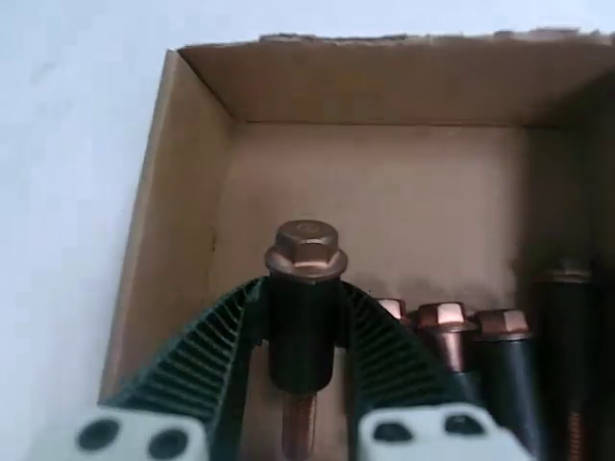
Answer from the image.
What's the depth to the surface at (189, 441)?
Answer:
about 7.2 cm
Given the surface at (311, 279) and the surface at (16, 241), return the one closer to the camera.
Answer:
the surface at (311, 279)
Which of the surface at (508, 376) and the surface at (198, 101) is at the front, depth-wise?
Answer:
the surface at (508, 376)
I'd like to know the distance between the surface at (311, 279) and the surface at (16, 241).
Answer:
about 18.6 cm
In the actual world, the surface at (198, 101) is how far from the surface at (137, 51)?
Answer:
about 9.6 cm
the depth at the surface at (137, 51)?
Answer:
about 24.5 cm
